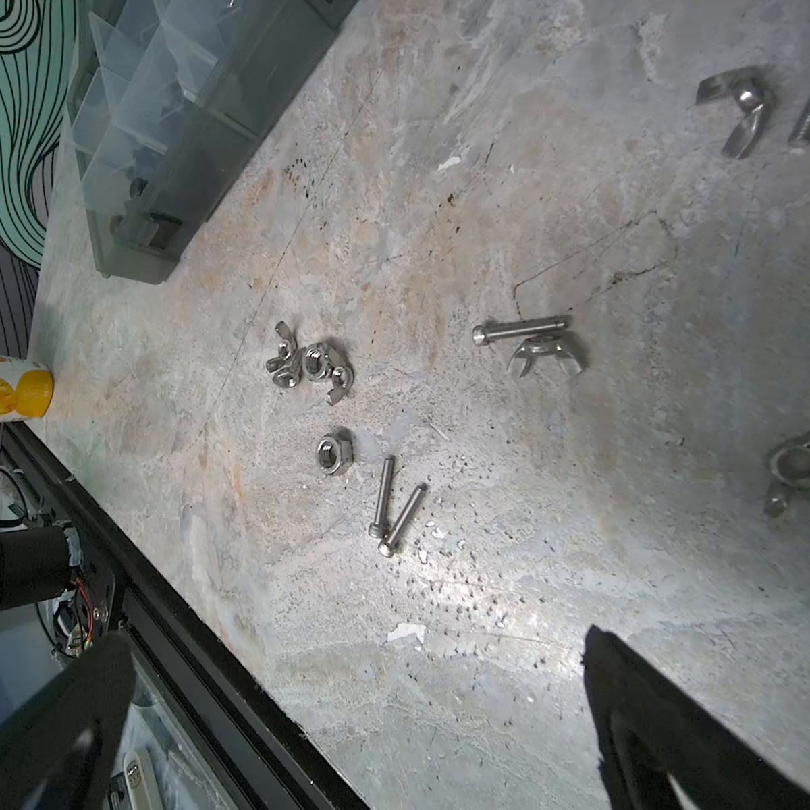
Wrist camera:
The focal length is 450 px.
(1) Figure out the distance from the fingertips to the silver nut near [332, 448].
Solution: Distance from the fingertips to the silver nut near [332, 448]: 151 millimetres.
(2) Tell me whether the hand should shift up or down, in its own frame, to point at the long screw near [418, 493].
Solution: To aim directly at the long screw near [418, 493], the end effector must shift, in its own frame, down.
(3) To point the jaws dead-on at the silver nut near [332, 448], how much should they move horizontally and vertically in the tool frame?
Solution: To line the gripper up with the silver nut near [332, 448] in its own frame, it should move 8 millimetres left and 42 millimetres down.
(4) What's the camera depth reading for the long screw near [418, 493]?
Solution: The long screw near [418, 493] appears at a camera distance of 208 millimetres.
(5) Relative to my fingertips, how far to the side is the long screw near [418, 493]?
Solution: The sideways correction needed to align the end effector with the long screw near [418, 493] is 32 millimetres right.
